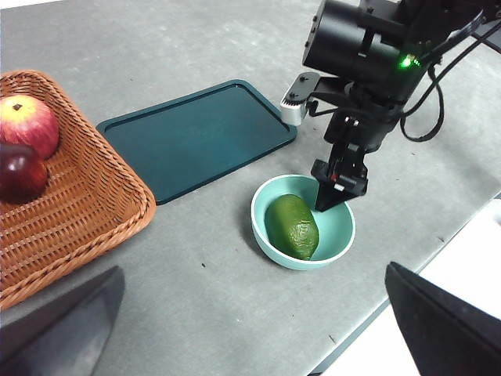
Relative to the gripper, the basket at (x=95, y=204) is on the left.
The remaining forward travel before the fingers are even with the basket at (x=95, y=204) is 27.9 centimetres.
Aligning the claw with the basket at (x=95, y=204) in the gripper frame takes 18.9 centimetres to the left and 9.2 centimetres down.
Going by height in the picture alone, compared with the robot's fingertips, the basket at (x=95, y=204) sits higher.
